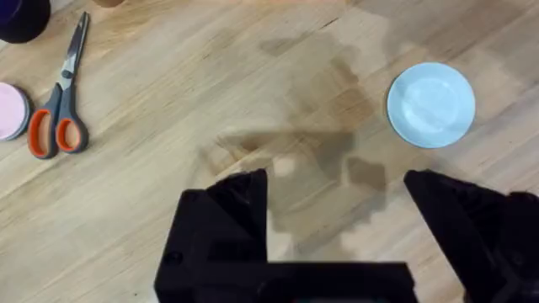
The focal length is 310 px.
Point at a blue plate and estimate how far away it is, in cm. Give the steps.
Pixel: (431, 106)
Opposite edges: (386, 105), (475, 105)
Span in pixels = 475 − 386 = 89 px
Physical span ≈ 11.7 cm
Depth = focal length × physical span / span in pixels = 310 × 11.7 / 89 = 40.8 cm
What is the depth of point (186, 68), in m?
0.427
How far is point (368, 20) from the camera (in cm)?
42.2
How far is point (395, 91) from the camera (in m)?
0.412
